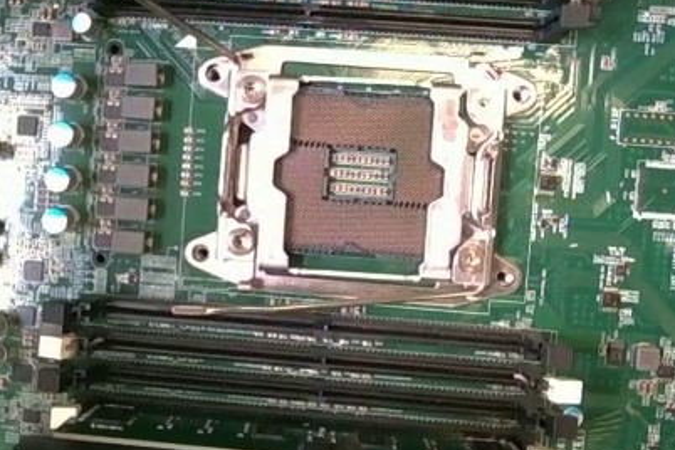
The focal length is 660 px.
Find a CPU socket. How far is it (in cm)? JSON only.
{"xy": [358, 190], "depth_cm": 20.4}
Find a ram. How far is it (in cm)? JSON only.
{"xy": [282, 425], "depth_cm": 20.4}
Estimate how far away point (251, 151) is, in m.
0.202
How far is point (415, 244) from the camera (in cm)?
20.2
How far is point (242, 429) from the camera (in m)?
0.196
